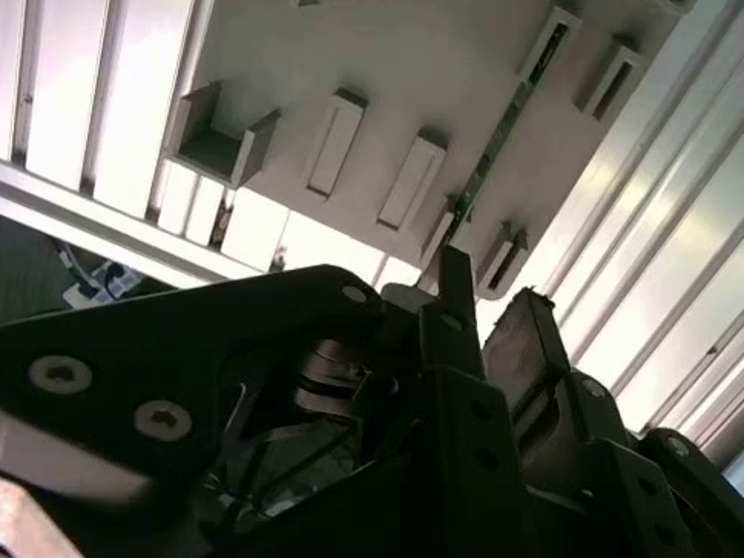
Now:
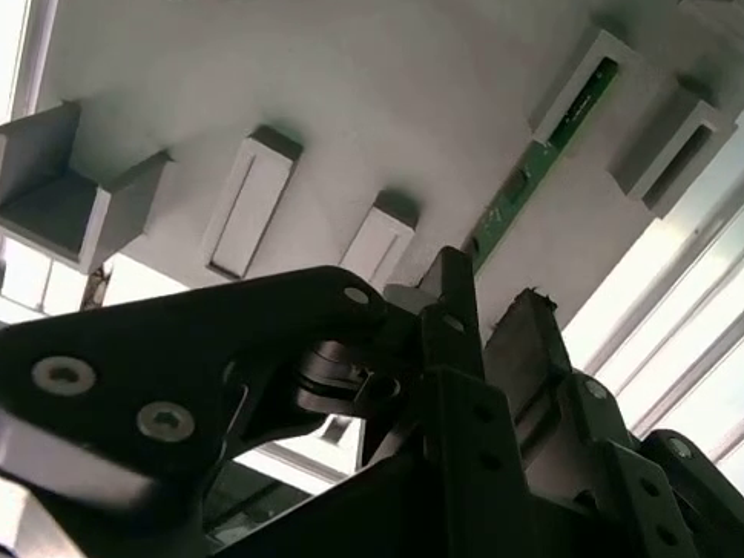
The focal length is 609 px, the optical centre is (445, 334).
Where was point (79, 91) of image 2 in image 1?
[221, 74]
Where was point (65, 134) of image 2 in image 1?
[211, 103]
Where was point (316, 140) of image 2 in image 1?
[377, 95]
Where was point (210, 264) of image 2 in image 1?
[308, 187]
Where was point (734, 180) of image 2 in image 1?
[659, 102]
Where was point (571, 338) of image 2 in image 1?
[559, 228]
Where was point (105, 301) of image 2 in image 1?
[228, 228]
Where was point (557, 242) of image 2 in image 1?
[542, 155]
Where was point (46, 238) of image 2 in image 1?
[210, 168]
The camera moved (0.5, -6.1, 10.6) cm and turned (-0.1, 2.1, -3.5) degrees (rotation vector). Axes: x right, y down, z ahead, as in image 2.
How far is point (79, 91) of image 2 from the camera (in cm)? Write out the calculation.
Same point in image 1: (221, 74)
Lens distortion: small
Without the rotation = (221, 74) rotated by (0.1, -2.1, 3.5) degrees = (212, 55)
Disparity in x = 212 - 79 = 133 px
Pixels from centre = 212 - 445 = -233 px
Depth = (focal length * move right - pixels from centre * move ahead) / disparity = (609 * 0.5 - (-233) * 10.6) / 133 = (304.5 - (-2469.8)) / 133 = 2774.3 / 133 = 20.9 cm
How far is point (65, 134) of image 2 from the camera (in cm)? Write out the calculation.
Same point in image 1: (211, 103)
Lens distortion: small
Without the rotation = (211, 103) rotated by (0.1, -2.1, 3.5) degrees = (200, 84)
Disparity in x = 200 - 65 = 135 px
Pixels from centre = 200 - 445 = -245 px
Depth = (focal length * move right - pixels from centre * move ahead) / disparity = (609 * 0.5 - (-245) * 10.6) / 135 = (304.5 - (-2597)) / 135 = 2901.5 / 135 = 21.5 cm
